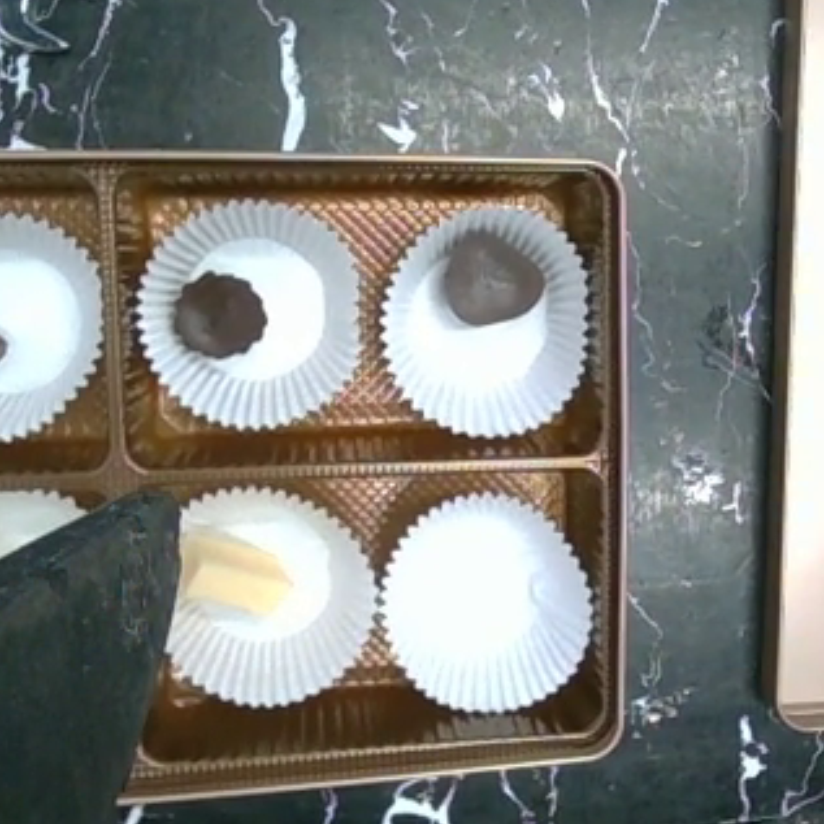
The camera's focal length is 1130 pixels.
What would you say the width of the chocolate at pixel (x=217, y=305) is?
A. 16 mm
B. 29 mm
B.
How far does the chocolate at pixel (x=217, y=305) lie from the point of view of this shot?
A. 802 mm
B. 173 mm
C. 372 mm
C.
